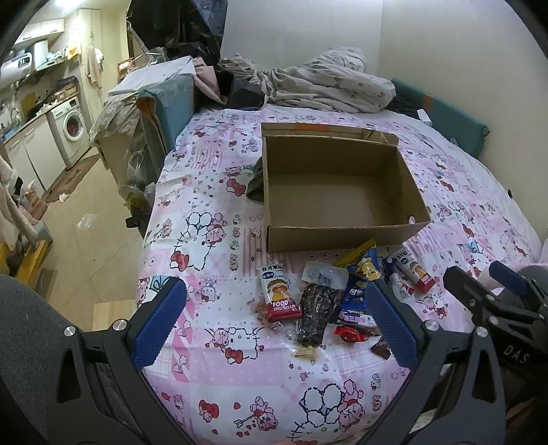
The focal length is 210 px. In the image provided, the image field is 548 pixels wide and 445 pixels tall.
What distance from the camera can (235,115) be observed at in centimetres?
84.0

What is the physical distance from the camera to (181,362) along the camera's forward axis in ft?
0.68

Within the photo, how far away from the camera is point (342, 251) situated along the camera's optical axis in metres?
0.36

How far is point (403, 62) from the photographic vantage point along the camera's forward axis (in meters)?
1.12

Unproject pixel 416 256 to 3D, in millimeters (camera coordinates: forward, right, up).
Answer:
(347, 281, -74)

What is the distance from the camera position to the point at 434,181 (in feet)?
1.72

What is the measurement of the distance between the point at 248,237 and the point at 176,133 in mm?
473

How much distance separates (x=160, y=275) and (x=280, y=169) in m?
0.31

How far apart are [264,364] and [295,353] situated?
0.136ft

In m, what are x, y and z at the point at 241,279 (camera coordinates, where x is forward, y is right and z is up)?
(0.312, -0.052, -0.093)

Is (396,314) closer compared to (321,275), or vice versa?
(396,314)

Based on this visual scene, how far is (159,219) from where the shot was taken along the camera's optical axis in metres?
0.41

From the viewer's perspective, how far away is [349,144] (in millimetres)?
376

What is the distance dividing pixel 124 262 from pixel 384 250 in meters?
1.05

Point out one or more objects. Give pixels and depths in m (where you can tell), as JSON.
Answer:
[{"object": "blue chip bag", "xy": [358, 281], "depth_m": 0.287}, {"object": "red rice-cake pack", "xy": [279, 294], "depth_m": 0.274}, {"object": "dark clear-wrapped pack", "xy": [313, 313]}, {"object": "washing machine", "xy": [70, 128]}]

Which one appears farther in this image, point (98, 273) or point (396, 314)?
point (98, 273)

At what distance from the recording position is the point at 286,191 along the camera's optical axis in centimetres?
42.3

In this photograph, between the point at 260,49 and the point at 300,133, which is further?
the point at 260,49
